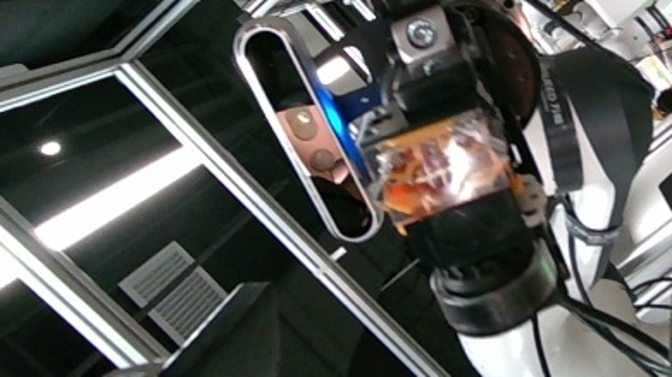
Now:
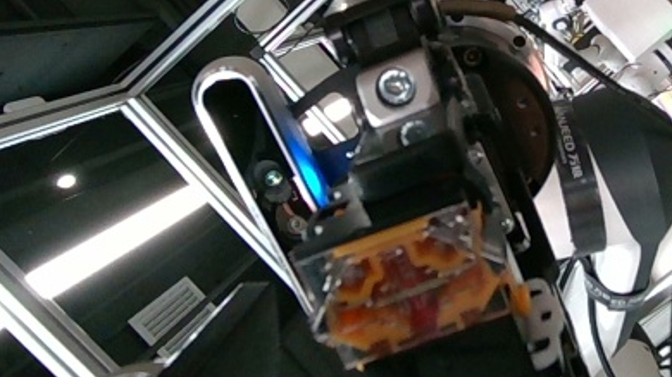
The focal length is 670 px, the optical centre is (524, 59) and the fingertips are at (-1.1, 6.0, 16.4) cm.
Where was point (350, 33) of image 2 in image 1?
out of view
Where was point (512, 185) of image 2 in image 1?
[506, 116]
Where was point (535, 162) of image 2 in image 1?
[523, 102]
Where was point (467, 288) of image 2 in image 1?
[479, 170]
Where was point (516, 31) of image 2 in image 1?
out of view
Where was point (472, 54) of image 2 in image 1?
[471, 13]
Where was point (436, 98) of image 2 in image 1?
[452, 42]
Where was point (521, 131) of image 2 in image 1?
[511, 78]
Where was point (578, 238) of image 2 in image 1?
[559, 177]
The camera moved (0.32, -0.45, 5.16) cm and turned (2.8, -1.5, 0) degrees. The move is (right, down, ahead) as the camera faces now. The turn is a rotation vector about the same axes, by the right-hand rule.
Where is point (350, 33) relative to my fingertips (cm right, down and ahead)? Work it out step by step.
In image 1: out of view, so can't triangulate
Depth ≈ 17.2 cm
Right of the camera = (x − centre x) × depth ÷ focal length = (350 − 524) × 17.2 ÷ 670 = -4.5 cm
Down from the camera = (y − centre y) × depth ÷ focal length = (33 − 59) × 17.2 ÷ 670 = -0.7 cm
From the fingertips = (right, down, depth) − fingertips = (-4.5, -0.7, 17.2) − (-1.1, 6.0, 16.4) = (-3.4, -6.7, 0.8) cm
Between the fingers? no
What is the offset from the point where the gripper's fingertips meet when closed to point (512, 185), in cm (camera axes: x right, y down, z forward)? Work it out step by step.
In image 1: (506, 116)
Lens distortion: small
With the camera's turn undone = (506, 116) rotated by (-2.8, 1.5, 0) degrees = (523, 149)
Disparity in y = 149 − 185 = -36 px
Pixels from centre = 149 − 59 = 90 px
Depth = (focal length × move down − pixels from centre × move ahead) ÷ disparity = (670 × (-0.45) − 90 × 5.16) ÷ (-36) = (-301.5 − 464.4) ÷ (-36) = -765.9 ÷ (-36) = 21.3 cm
Right of the camera = (x − centre x) × depth ÷ focal length = (512 − 524) × 21.3 ÷ 670 = -0.4 cm
Down from the camera = (y − centre y) × depth ÷ focal length = (185 − 59) × 21.3 ÷ 670 = 4.0 cm
From the fingertips = (right, down, depth) − fingertips = (-0.4, 4.0, 21.3) − (-1.1, 6.0, 16.4) = (0.7, -2.0, 4.9) cm
Between the fingers? no
